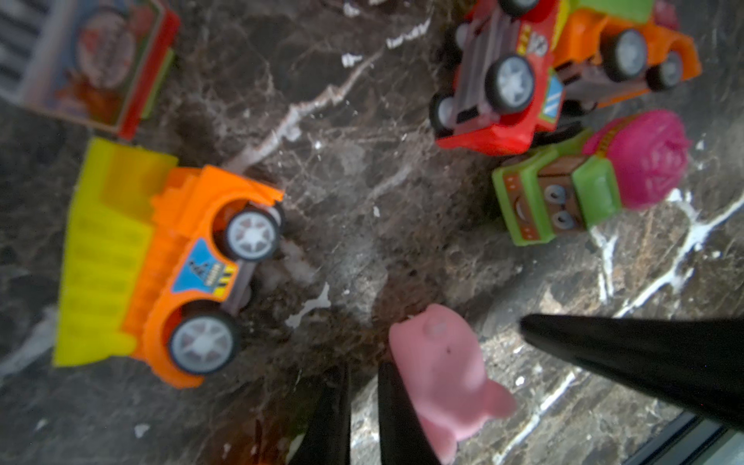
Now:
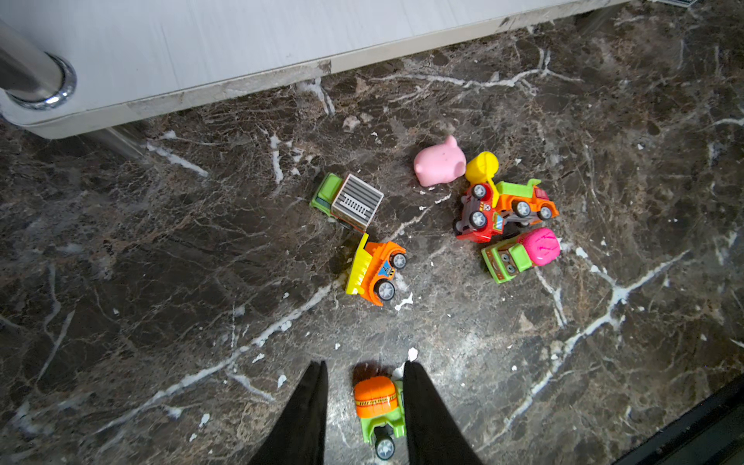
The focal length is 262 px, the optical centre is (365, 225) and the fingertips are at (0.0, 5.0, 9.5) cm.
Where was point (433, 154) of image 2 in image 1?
out of view
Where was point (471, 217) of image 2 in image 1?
[492, 78]
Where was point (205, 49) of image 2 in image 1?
out of view
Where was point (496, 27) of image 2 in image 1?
out of view
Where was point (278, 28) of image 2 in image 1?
out of view
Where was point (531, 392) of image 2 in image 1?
[539, 409]
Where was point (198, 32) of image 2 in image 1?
out of view
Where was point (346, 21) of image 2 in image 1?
out of view
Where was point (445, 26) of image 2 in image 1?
out of view
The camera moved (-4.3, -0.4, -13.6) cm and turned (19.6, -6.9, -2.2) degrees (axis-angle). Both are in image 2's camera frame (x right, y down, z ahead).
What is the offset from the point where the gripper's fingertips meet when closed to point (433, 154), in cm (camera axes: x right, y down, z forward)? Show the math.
In image 1: out of view, so can't triangulate
Estimated depth: about 21.1 cm
Right of the camera: about 5.5 cm
Down from the camera: about -5.4 cm
Offset = (right, down, depth) - fingertips = (5.5, -5.4, 21.1) - (0.0, 5.0, 9.5) = (5.5, -10.4, 11.6) cm
Would closing now pinch that exact spot? no
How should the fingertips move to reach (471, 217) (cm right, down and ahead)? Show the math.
In image 1: (492, 78)
Lens distortion: small
Without the rotation = (492, 78) rotated by (-19.6, 6.9, 2.2) degrees = (519, 180)
Parallax in x = 519 - 471 = 48 px
Pixels from centre = 519 - 365 = 154 px
Depth = (focal length * move right - pixels from centre * move ahead) / parallax = (262 * (-4.3) - 154 * (-13.6)) / 48 = (-1126.6 - (-2094.4)) / 48 = 967.8 / 48 = 20.2 cm
Right of the camera = (x - centre x) * depth / focal length = (471 - 365) * 20.2 / 262 = 8.2 cm
Down from the camera = (y - centre y) * depth / focal length = (217 - 225) * 20.2 / 262 = -0.6 cm
Offset = (right, down, depth) - fingertips = (8.2, -0.6, 20.2) - (0.0, 5.0, 9.5) = (8.2, -5.6, 10.7) cm
Would closing now pinch that exact spot? no
